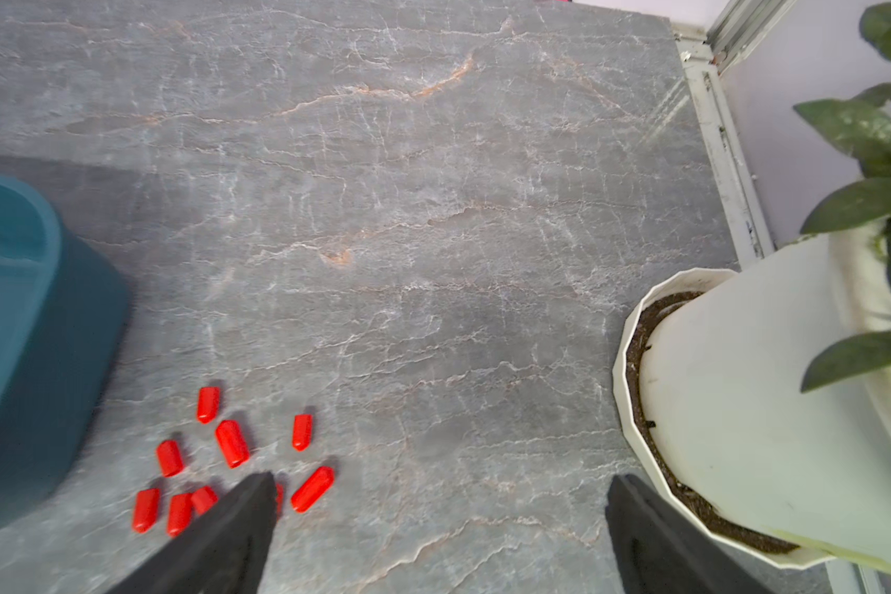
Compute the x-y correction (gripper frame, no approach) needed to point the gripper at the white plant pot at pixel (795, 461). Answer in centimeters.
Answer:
To center the white plant pot at pixel (795, 461) on the tool axis, the gripper moves 14.6 centimeters to the right and 3.3 centimeters down.
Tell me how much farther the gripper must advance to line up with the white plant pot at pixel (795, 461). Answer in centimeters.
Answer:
The white plant pot at pixel (795, 461): 4.0 centimeters.
